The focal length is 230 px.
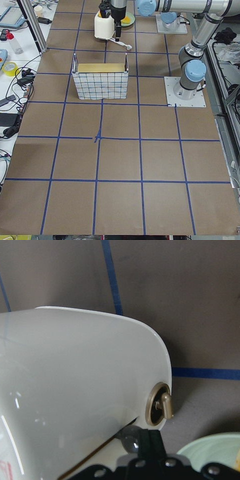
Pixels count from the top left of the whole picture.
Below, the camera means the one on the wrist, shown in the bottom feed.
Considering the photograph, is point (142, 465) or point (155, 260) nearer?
point (142, 465)

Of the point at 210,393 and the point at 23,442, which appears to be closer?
the point at 23,442

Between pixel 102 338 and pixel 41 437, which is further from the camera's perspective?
pixel 102 338

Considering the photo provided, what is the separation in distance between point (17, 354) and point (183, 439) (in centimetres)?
20.0

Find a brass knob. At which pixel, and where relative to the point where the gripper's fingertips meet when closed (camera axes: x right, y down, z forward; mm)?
(163, 405), offset (15, -22, 28)

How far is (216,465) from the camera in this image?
4.08 inches

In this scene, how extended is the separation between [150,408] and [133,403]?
0.75 inches

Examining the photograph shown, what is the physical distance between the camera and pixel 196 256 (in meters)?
0.187

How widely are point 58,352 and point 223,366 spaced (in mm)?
141

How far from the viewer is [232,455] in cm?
21.8

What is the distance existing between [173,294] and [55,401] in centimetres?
14.3

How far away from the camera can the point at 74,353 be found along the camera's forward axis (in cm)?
15.5

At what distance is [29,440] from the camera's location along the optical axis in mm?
121

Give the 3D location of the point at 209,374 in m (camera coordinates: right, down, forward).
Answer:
(0.084, 0.014, 0.212)

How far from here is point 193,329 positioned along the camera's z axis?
208 millimetres

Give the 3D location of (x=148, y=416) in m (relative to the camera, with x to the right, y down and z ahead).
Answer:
(0.023, 0.045, 0.183)

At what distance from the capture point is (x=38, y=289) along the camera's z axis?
0.339 metres

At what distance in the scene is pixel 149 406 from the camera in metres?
0.183
